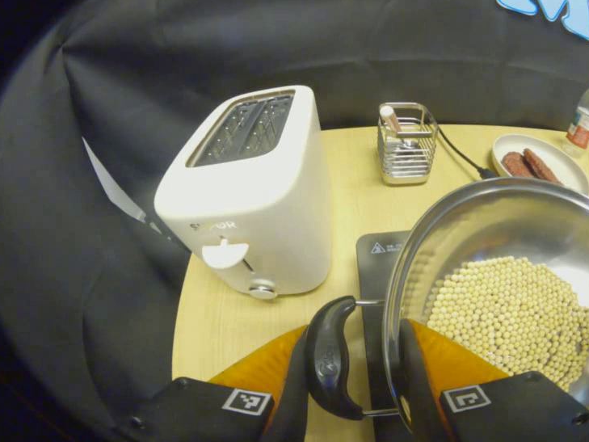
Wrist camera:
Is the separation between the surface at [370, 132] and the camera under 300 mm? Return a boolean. False
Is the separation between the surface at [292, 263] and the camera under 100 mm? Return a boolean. False
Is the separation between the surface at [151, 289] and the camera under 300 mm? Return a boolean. False
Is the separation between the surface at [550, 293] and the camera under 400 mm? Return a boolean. True
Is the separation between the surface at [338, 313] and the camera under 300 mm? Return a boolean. True
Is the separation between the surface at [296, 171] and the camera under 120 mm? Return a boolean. False
